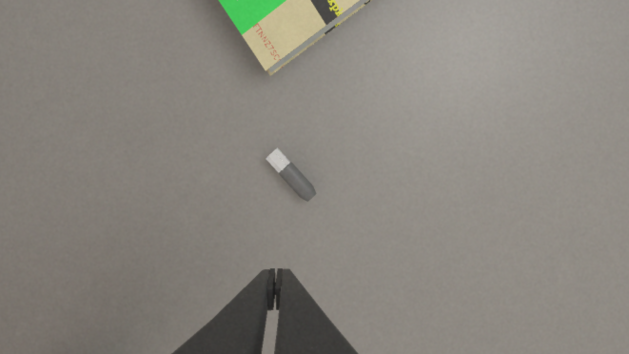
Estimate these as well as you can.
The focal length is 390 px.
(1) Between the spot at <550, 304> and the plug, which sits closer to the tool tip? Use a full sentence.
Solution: Considering the spot at <550, 304> and the plug, the one nearest the gripper tips turns out to be the plug.
